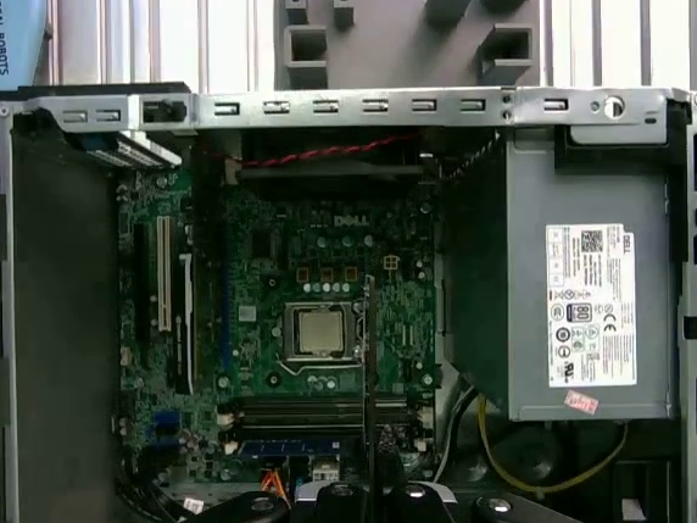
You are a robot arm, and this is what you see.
Depth of the spot at pixel <462, 476> minus depth of the spot at pixel <278, 146> in m? Tell me briefly.
Answer: Looks like 0.151 metres.
